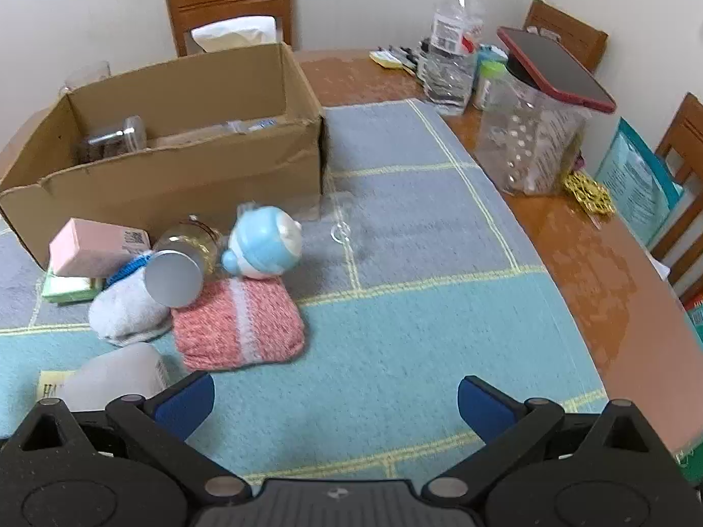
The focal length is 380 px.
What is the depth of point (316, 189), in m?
0.307
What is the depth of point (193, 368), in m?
0.234
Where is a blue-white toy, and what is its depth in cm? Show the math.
Position in the image: (266, 240)
Opposite edges: (257, 279), (269, 206)
Apparent size = √((269 - 257)² + (279 - 206)²) = 74 px
Real size ≈ 4.6 cm
Distance from the camera = focal length × real size / apparent size = 380 × 4.6 / 74 = 23.6 cm
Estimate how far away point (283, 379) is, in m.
0.244
